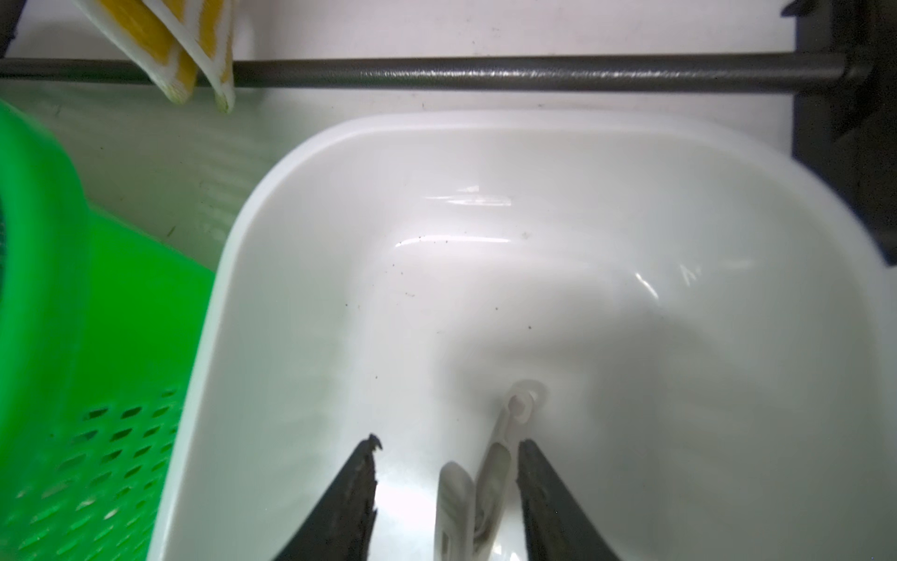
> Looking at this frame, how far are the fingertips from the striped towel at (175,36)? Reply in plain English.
From the fingertips, the distance to the striped towel comes to 18.1 centimetres.
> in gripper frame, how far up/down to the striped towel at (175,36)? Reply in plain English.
For the arm to point straight at the striped towel at (175,36), its up/down shift in gripper coordinates is 11.2 centimetres up.
